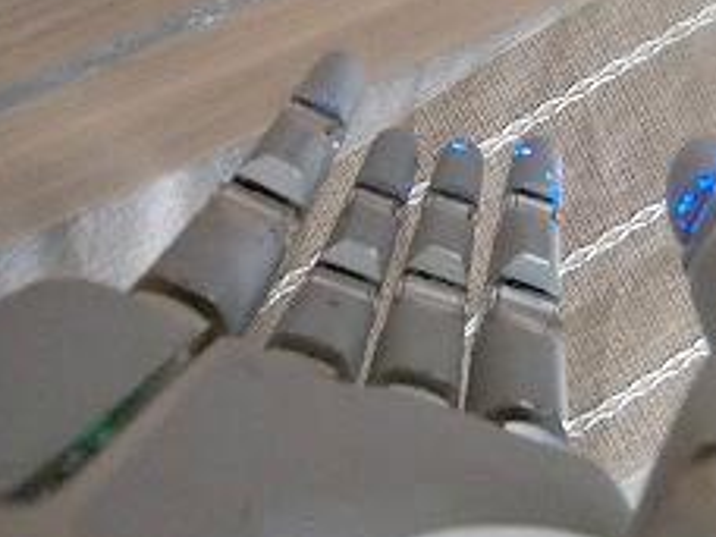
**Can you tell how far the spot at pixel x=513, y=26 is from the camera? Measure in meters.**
0.520 m, roughly.

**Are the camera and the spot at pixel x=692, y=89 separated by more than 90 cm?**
No

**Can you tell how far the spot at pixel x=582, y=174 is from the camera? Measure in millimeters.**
522 mm.

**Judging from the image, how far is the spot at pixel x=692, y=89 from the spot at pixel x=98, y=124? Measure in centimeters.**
About 41.1 cm.

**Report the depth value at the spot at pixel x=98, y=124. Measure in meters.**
That's 0.383 m.

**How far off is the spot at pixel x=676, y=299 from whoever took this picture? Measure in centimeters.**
Around 51.4 cm.

